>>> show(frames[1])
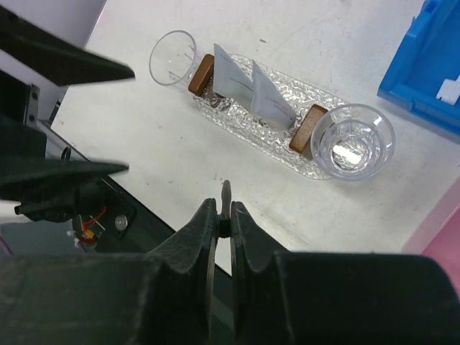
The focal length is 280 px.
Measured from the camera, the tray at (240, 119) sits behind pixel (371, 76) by 7.2 cm.
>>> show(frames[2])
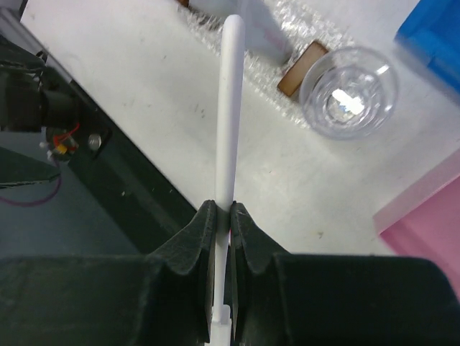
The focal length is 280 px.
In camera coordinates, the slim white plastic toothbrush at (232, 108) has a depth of 11.8 cm.
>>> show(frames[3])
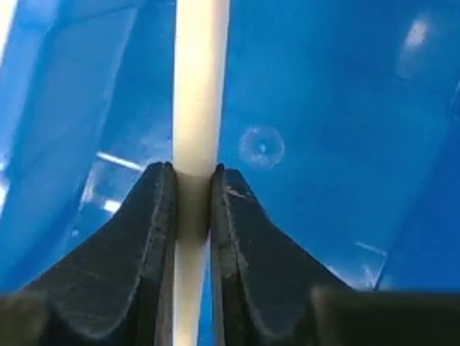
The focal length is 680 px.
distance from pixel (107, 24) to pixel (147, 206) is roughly 10.9 cm
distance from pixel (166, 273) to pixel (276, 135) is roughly 16.9 cm
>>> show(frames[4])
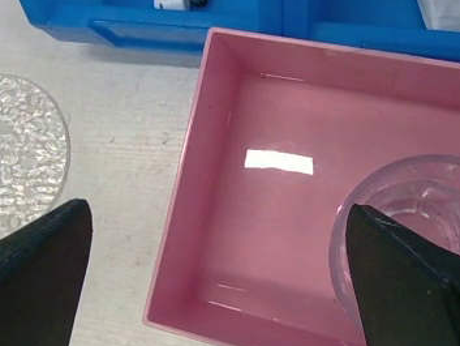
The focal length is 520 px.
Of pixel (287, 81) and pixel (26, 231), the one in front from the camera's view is pixel (26, 231).
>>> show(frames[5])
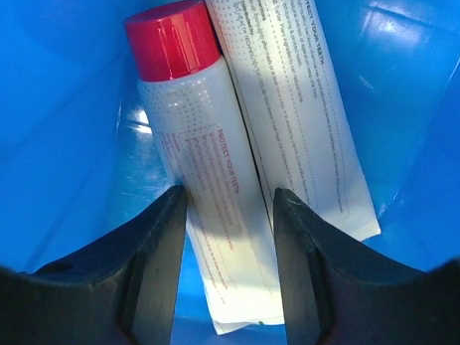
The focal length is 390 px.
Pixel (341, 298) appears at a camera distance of 5.7 cm.
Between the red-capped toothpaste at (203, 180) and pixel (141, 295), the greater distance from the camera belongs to the red-capped toothpaste at (203, 180).
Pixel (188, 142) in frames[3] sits 13.3 cm from the camera.
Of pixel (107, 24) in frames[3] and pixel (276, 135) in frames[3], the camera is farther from pixel (276, 135) in frames[3].
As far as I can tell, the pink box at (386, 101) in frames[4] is 29.8 cm from the camera.
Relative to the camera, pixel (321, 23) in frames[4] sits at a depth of 25.3 cm.
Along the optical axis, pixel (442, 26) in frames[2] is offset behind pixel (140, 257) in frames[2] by 26.1 cm.
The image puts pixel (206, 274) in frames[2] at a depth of 7.1 cm.
